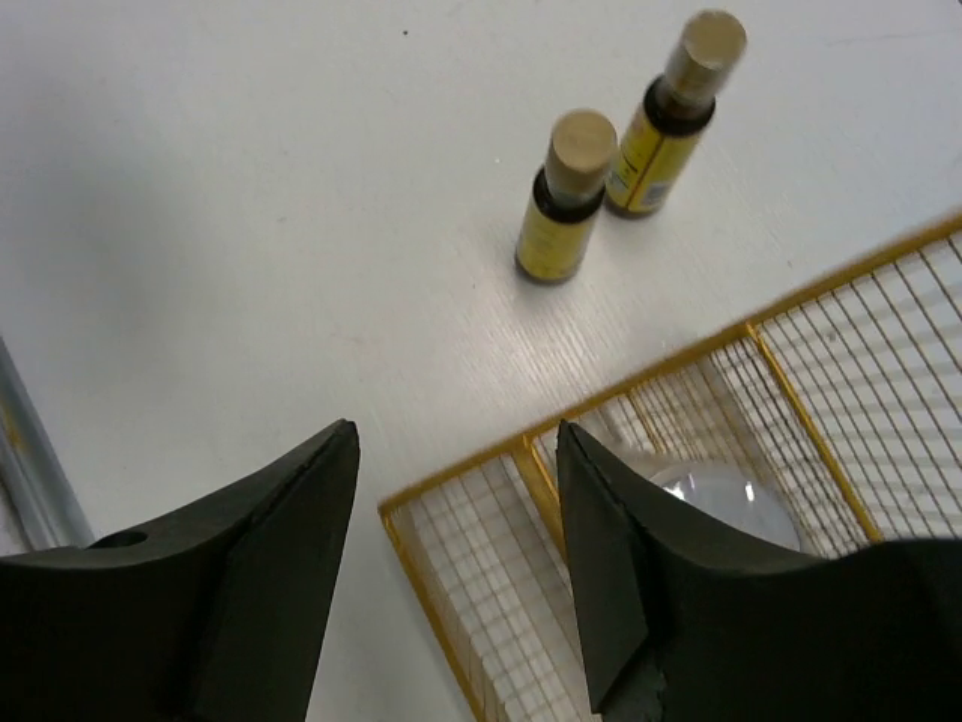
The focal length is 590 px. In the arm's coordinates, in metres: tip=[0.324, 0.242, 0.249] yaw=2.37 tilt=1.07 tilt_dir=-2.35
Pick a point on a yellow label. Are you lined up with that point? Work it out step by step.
Yellow label: pixel (552, 247)
Going straight down, the gripper lands at: (468, 460)
Gap right in the picture ≈ 0.046 m
Gap up in the picture ≈ 0.115 m
Picture right, in the arm's axes = (cos(yaw), sin(yaw)) = (cos(2.37), sin(2.37)) = (-0.717, 0.697)
Picture up, in the arm's axes = (-sin(yaw), cos(yaw)) = (-0.697, -0.717)
Move = gap right × picture right + gap up × picture up = 0.046 × (-0.717, 0.697) + 0.115 × (-0.697, -0.717) = (-0.113, -0.050) m
New position = tip + move = (0.324, 0.242) + (-0.113, -0.050) = (0.211, 0.192) m
Length of the move = √((-0.113)² + (-0.050)²) = 0.124 m
Lined up (within 0.02 m)? 0.124 ≥ 0.02, so no
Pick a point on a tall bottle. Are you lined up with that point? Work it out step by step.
Tall bottle: pixel (672, 116)
Going straight down, the gripper lands at: (468, 460)
Gap right in the picture ≈ 0.101 m
Gap up in the picture ≈ 0.166 m
Picture right, in the arm's axes = (cos(yaw), sin(yaw)) = (cos(2.37), sin(2.37)) = (-0.717, 0.697)
Picture up, in the arm's axes = (-sin(yaw), cos(yaw)) = (-0.697, -0.717)
Move = gap right × picture right + gap up × picture up = 0.101 × (-0.717, 0.697) + 0.166 × (-0.697, -0.717) = (-0.188, -0.049) m
New position = tip + move = (0.324, 0.242) + (-0.188, -0.049) = (0.136, 0.193) m
Length of the move = √((-0.188)² + (-0.049)²) = 0.194 m
Lined up (within 0.02 m)? 0.194 ≥ 0.02, so no
